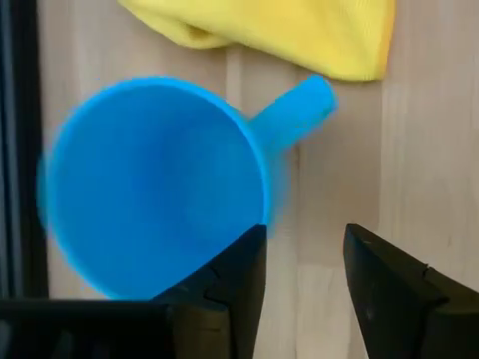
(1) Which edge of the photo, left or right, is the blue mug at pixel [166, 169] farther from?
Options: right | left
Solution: right
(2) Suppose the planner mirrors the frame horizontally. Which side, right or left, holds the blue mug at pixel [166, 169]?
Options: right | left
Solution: right
